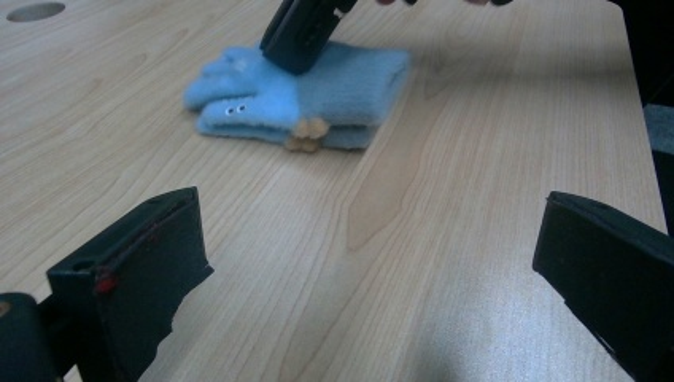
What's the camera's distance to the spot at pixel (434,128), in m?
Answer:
0.207 metres
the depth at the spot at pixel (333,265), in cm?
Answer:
14.6 centimetres
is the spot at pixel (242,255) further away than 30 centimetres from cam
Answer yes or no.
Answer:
No
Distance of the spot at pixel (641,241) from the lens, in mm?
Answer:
63 millimetres
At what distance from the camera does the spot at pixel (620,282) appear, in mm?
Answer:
67 millimetres
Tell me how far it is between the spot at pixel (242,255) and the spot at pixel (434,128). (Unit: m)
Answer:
0.133 metres
